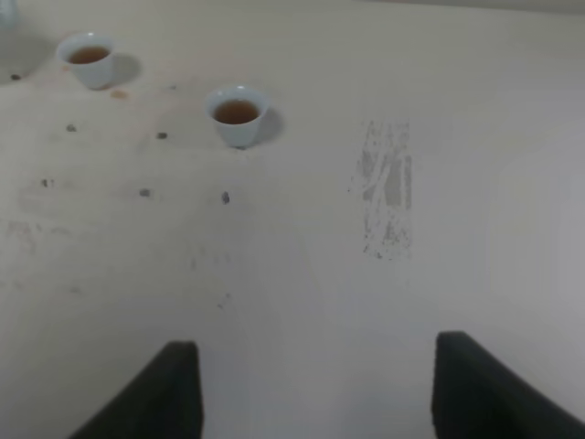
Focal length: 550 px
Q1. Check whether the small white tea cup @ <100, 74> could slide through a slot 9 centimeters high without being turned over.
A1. Yes.

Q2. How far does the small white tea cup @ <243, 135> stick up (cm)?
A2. I'd say 4.6 centimeters.

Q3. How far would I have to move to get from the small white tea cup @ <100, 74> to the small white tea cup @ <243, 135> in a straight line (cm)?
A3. Estimated: 18.3 centimeters.

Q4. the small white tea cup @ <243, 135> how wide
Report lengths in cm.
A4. That'd be about 5.5 centimeters.

